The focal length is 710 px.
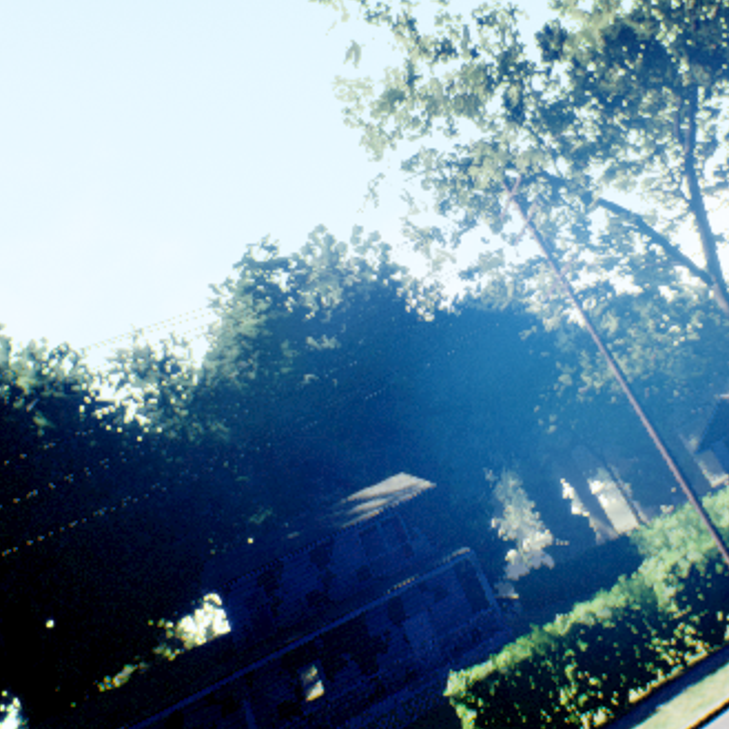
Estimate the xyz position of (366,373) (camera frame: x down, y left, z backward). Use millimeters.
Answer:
(387, -518, -57161)

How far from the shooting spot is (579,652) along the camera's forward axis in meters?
17.1

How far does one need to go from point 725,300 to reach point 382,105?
43.0ft

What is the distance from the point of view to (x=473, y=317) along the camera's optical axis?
58.0m

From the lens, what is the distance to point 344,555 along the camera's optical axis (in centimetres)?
3632

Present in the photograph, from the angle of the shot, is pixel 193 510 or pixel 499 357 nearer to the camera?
pixel 193 510

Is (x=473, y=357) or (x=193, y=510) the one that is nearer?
(x=193, y=510)

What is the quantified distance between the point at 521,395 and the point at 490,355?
5157mm

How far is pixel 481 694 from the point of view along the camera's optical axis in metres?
16.7

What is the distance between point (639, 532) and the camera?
40373 millimetres

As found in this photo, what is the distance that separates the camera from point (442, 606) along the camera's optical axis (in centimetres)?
3572

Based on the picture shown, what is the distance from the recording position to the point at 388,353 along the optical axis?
195ft

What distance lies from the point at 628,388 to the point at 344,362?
4275cm

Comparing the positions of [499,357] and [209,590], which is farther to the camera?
[499,357]

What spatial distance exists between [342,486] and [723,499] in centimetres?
4107

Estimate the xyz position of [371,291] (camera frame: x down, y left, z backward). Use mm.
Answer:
(-6433, -849, -60476)

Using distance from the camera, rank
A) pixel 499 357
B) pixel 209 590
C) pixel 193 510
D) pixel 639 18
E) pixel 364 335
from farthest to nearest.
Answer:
pixel 364 335 → pixel 499 357 → pixel 193 510 → pixel 209 590 → pixel 639 18

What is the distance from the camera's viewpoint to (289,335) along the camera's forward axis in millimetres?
60821

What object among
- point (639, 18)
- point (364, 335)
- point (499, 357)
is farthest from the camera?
point (364, 335)

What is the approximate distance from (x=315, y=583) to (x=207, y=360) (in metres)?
42.0

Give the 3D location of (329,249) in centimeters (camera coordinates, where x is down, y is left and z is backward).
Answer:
(-1047, 287, -6322)

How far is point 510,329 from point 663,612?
39070mm

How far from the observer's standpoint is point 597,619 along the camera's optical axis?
17.4 meters
